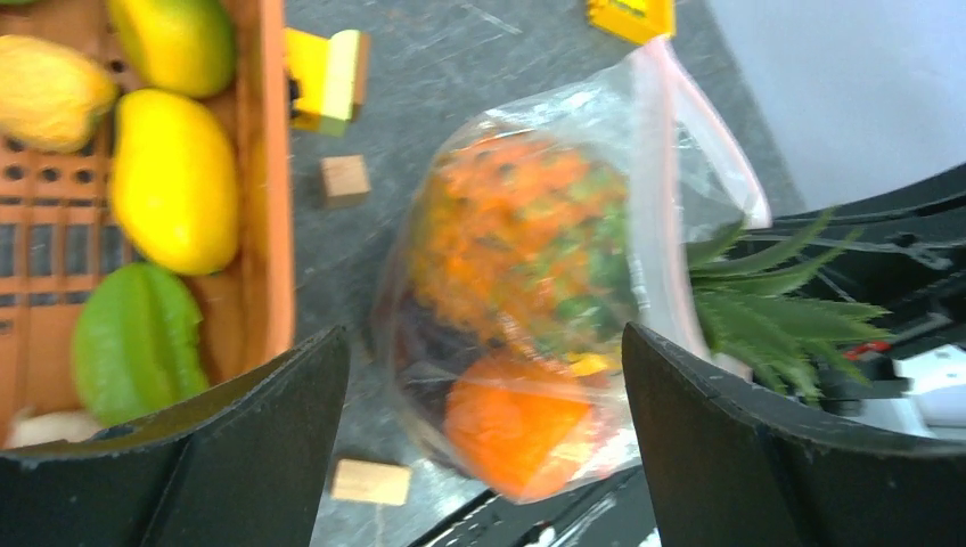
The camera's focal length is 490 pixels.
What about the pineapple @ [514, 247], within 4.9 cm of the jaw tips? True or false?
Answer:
False
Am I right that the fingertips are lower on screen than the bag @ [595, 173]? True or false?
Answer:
True
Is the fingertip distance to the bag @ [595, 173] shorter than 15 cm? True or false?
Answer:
True
